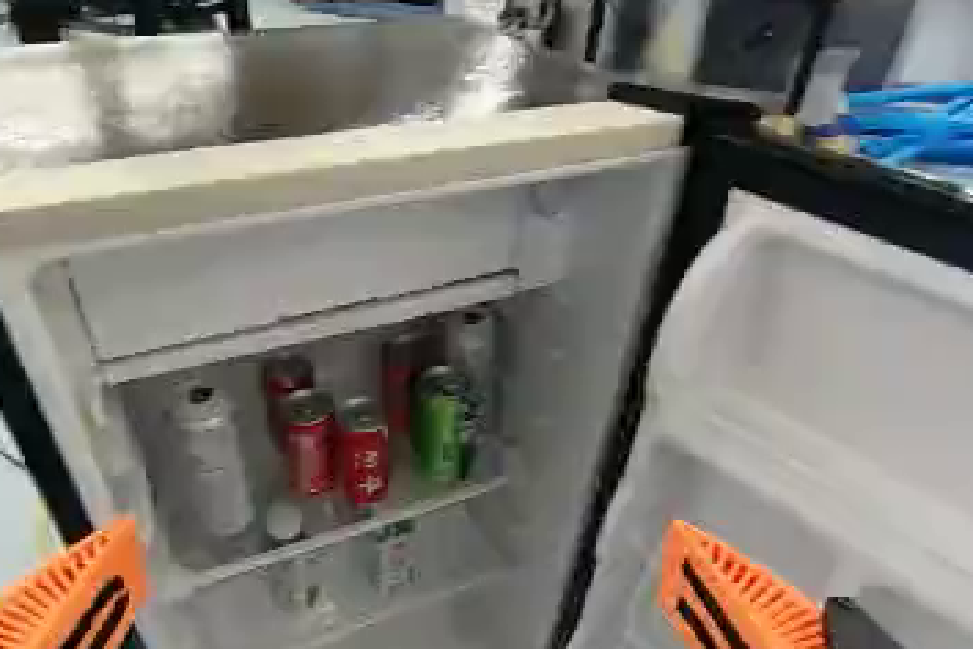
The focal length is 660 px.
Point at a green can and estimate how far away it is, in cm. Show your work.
Position in the image: (441, 391)
Edges: (442, 367), (442, 482)
Size in the image = 482 - 367 = 115 px
Real size: about 12.3 cm
Distance from the camera = focal length * real size / size in the image = 660 * 12.3 / 115 = 70.6 cm
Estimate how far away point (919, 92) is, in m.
2.788
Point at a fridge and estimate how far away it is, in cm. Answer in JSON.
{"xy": [941, 405], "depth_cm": 36.0}
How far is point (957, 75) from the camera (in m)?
2.834
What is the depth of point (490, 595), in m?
0.916
